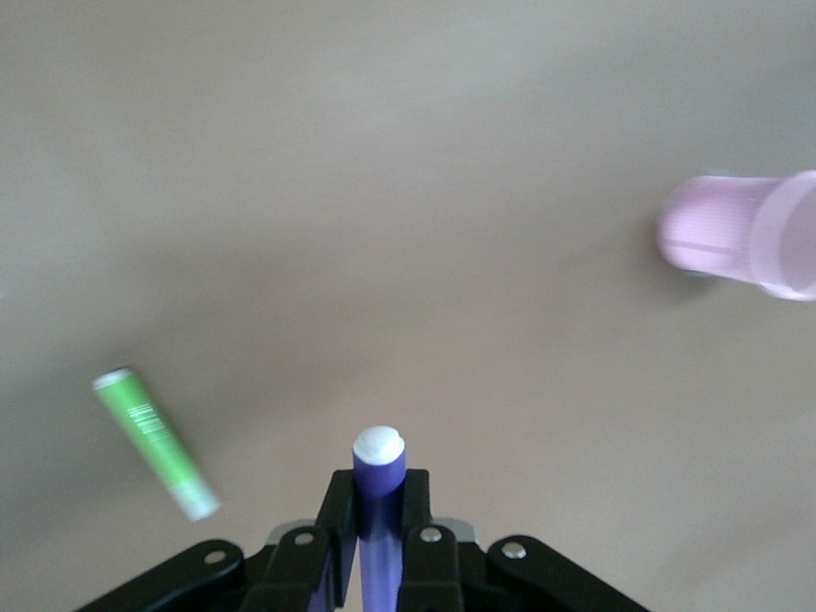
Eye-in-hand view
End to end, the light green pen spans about 136 mm.
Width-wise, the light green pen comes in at 32 mm.
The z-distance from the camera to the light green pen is 360 mm.
